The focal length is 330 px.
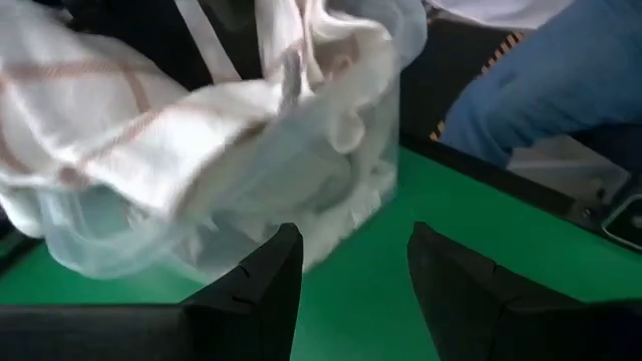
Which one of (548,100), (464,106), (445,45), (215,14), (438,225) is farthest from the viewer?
(445,45)

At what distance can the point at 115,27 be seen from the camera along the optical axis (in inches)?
6.99

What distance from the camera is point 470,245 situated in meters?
0.226

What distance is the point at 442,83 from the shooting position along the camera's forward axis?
135.3 cm

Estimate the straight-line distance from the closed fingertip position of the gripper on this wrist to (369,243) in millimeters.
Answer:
141

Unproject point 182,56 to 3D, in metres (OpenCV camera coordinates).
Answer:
(-0.088, -0.079, 0.200)

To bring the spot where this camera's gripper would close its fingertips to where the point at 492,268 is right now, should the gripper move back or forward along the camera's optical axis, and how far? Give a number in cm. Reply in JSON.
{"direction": "back", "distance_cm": 3.7}

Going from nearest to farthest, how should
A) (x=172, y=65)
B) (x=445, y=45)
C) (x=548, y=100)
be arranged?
(x=172, y=65)
(x=548, y=100)
(x=445, y=45)

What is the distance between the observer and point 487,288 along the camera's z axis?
6.3 cm

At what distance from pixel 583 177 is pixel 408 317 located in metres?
0.156

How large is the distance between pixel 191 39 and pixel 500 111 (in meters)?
0.632

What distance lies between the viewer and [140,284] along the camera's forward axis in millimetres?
278

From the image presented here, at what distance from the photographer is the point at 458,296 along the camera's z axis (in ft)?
0.237

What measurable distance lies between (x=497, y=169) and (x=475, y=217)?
0.147 ft

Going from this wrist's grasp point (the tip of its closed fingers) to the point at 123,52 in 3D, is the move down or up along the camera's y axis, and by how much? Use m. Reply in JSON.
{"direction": "up", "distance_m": 0.092}

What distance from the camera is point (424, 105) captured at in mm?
1307

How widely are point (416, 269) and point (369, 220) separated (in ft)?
0.525

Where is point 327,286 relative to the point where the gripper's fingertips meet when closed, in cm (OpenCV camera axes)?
(-0.8, 5.5, 12.6)

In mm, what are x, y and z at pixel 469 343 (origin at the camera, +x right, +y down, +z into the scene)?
(31, 34, 69)

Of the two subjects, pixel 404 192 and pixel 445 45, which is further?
pixel 445 45

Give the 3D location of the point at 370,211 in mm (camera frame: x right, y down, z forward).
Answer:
(36, 21, 254)

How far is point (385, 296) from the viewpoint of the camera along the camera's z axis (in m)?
0.222

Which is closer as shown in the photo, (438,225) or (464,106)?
(438,225)

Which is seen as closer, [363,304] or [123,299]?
[363,304]

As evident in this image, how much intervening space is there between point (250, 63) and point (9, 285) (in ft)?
1.112

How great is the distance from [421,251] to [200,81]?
180mm

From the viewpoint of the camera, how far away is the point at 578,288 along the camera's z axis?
19.6cm
